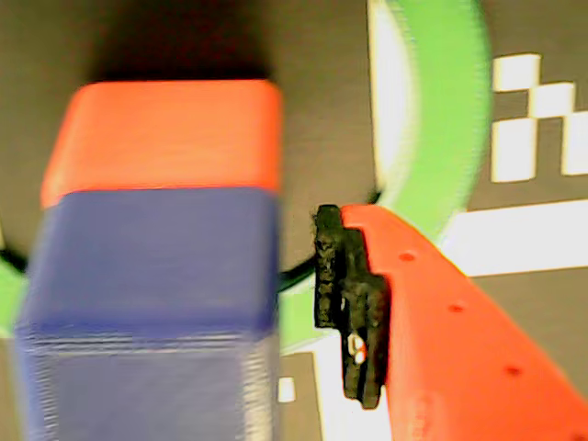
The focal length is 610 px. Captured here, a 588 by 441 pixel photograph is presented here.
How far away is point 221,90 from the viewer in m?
0.124

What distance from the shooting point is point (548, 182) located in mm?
142

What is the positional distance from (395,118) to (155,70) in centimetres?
5.4

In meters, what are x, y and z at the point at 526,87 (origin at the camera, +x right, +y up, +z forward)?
(0.047, 0.029, 0.131)

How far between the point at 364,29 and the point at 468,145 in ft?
0.116

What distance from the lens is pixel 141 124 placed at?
4.57 inches

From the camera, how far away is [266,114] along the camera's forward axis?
0.399 feet

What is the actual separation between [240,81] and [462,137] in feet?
0.167

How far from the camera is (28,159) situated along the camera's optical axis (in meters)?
0.138

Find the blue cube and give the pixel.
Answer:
(152, 276)

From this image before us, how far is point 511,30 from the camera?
0.126 metres

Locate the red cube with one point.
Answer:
(165, 137)

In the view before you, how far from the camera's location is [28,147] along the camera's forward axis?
136 millimetres

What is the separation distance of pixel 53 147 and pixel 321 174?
0.205ft

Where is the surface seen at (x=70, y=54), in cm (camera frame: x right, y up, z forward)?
(-5.3, 3.5, 12.6)

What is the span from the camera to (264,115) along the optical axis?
0.120m

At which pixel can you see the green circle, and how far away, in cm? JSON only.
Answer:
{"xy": [442, 119], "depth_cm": 13.3}
